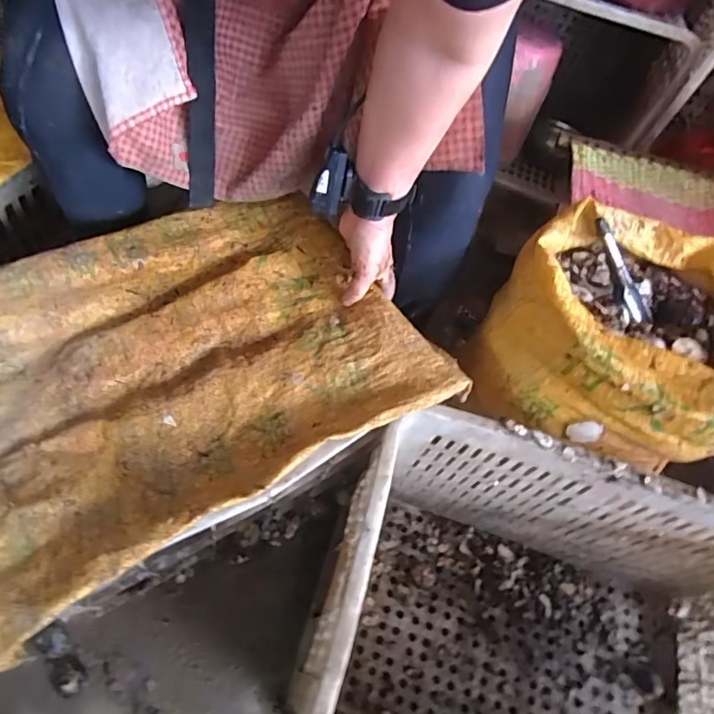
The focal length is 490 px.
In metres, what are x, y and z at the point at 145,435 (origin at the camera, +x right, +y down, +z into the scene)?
(-0.229, 0.085, 0.502)

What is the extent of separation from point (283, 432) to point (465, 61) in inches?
14.62

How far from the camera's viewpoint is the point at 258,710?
0.625m

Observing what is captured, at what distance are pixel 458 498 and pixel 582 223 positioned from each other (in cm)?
40.7

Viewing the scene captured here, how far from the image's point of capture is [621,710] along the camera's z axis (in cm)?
71.2

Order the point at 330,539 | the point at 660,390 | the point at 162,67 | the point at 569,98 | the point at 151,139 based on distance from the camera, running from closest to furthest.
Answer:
the point at 162,67
the point at 151,139
the point at 660,390
the point at 330,539
the point at 569,98

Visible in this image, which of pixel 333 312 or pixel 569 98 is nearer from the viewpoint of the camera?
pixel 333 312

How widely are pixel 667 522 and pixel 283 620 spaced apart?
1.638ft

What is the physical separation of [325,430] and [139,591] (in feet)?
1.241

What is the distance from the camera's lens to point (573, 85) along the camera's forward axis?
118.3 cm

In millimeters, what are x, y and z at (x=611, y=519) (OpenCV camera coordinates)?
(307, 201, 645)

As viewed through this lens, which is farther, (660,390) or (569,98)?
(569,98)

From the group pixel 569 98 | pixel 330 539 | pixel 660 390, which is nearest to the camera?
pixel 660 390

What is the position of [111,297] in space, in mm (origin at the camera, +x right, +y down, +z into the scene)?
(-297, -72, 558)

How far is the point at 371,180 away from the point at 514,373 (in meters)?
0.305

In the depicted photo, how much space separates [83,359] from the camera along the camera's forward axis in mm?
516

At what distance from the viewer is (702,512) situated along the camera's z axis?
0.577 metres

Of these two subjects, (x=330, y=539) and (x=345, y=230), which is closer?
(x=345, y=230)

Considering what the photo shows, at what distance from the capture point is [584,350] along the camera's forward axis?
574 millimetres

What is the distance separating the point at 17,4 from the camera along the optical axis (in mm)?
407

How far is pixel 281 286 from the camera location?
61.9cm

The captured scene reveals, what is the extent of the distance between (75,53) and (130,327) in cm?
27.2

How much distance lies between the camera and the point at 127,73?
0.437 meters
